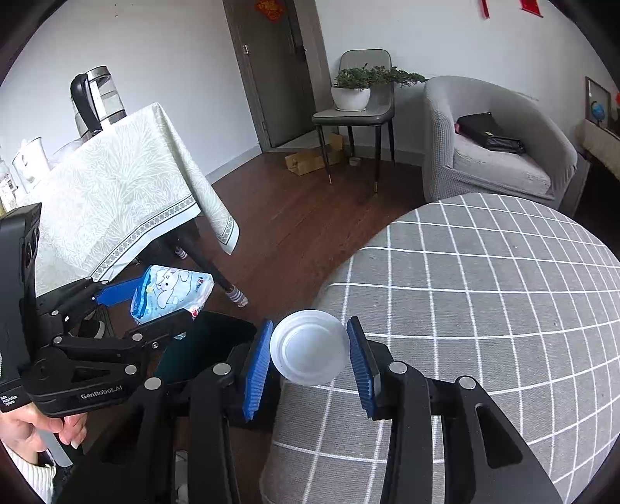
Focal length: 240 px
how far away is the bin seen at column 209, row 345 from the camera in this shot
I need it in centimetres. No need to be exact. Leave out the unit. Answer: 55
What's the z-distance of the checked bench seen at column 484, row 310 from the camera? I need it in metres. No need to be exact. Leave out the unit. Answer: 0.14
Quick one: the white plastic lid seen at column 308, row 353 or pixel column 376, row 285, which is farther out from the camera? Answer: pixel column 376, row 285
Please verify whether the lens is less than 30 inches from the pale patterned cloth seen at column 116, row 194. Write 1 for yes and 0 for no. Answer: 1
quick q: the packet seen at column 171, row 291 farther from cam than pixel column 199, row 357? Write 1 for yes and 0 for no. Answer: 0
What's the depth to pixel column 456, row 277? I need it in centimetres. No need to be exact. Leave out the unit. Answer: 17
